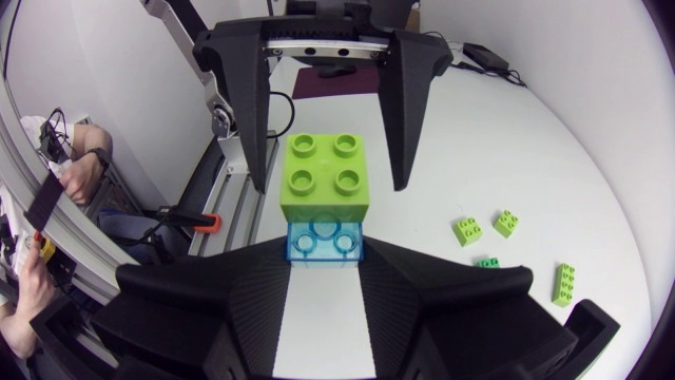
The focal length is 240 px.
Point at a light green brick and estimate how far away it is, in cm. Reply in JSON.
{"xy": [324, 178], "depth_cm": 9.1}
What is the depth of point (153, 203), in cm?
119.6
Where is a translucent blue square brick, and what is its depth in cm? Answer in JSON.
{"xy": [324, 244], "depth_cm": 9.4}
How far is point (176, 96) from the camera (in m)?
1.238
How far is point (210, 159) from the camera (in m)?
1.616
